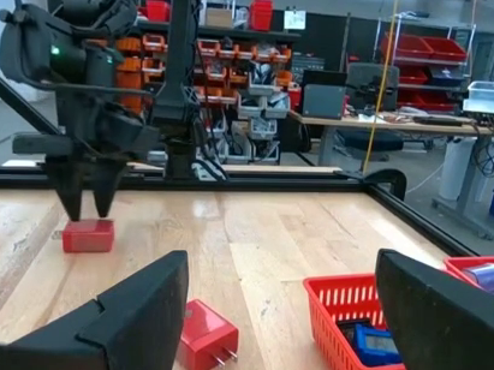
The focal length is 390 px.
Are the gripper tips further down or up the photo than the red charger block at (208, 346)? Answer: up
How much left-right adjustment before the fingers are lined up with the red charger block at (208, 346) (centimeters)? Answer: left 3.9 cm
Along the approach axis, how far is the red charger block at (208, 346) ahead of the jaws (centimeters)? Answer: 15.0 cm
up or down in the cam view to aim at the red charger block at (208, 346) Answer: down
